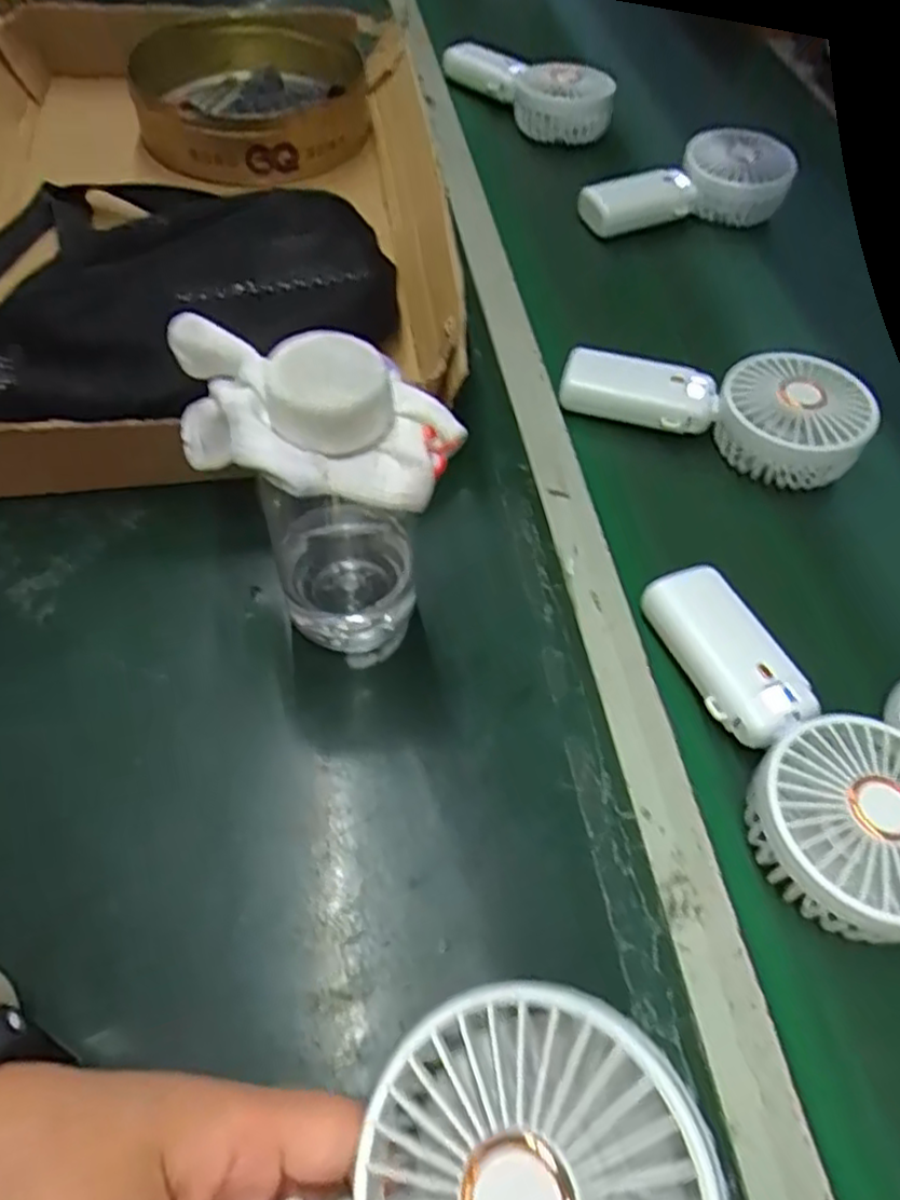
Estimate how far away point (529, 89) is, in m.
0.688
